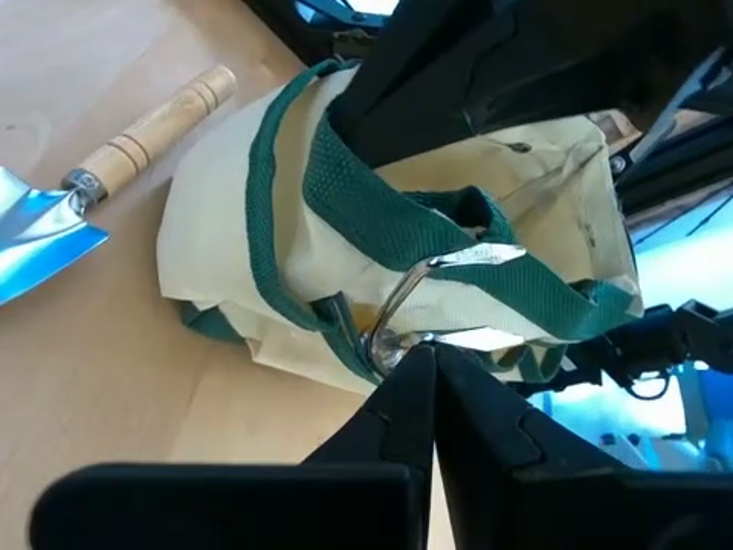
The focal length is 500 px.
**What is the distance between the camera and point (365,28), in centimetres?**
Point (365,28) sits about 31.3cm away.

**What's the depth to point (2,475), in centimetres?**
15.3cm from the camera.

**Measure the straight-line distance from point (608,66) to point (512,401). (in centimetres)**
Roughly 7.4cm.

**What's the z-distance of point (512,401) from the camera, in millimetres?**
About 75mm.

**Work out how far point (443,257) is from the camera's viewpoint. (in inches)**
Point (443,257) sits about 4.9in away.

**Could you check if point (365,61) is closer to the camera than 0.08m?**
No.

